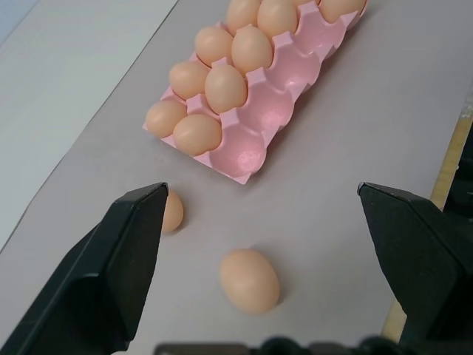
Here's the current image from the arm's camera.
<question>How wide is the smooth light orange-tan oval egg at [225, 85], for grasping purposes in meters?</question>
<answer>0.037</answer>
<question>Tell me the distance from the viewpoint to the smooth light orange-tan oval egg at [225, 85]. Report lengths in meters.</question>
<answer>0.264</answer>
